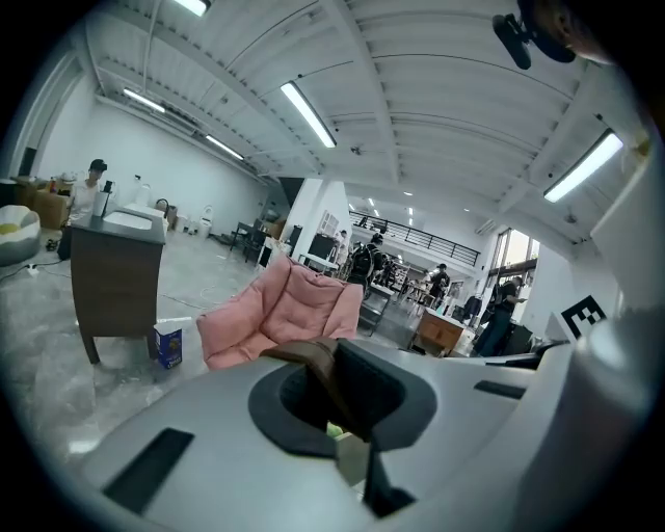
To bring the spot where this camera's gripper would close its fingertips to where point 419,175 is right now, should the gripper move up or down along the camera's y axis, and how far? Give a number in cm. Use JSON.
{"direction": "up", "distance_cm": 164.5}

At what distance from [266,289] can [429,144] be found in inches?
100.57

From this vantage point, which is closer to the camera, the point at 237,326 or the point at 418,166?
the point at 237,326

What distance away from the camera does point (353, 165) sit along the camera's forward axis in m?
2.939

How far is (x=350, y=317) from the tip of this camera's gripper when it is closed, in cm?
75.2

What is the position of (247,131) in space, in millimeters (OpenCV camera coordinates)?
(-1875, -2984, 2618)

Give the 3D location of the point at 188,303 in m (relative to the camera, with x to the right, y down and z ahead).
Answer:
(-1.434, 0.395, 1.223)

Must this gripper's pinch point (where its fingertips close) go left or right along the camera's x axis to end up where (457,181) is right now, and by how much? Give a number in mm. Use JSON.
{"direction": "right", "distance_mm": 2047}

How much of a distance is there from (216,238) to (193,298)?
12.278ft

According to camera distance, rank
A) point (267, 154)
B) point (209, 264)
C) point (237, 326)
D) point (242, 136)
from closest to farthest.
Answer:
point (237, 326) → point (209, 264) → point (242, 136) → point (267, 154)

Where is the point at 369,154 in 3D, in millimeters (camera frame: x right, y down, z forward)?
(661, -1948, 2389)

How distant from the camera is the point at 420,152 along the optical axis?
1777 millimetres

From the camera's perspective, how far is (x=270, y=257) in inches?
121.38

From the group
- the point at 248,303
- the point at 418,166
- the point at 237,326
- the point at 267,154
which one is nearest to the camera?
the point at 237,326

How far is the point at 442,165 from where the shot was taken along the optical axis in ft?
6.089

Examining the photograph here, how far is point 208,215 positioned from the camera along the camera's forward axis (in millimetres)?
3884

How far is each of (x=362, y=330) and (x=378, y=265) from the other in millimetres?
1072

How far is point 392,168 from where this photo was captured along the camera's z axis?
227.0 centimetres

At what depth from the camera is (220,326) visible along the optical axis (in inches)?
20.05

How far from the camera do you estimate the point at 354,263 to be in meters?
2.292

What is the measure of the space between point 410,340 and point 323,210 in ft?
10.347

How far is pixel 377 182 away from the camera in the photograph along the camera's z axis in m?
2.815

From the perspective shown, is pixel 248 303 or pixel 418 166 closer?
pixel 248 303

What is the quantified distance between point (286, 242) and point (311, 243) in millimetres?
611

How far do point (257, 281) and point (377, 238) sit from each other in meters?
2.060

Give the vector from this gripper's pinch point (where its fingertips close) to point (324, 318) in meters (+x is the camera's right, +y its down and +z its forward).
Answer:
(-0.050, 0.267, 0.791)

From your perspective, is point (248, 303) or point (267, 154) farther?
point (267, 154)
